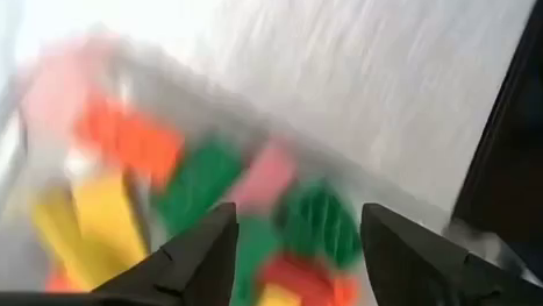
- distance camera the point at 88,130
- About 22.2 cm from the camera.
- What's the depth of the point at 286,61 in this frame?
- Looks like 27.4 cm.
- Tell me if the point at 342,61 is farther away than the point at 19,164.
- Yes.
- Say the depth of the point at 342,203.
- Roughly 25.6 cm.
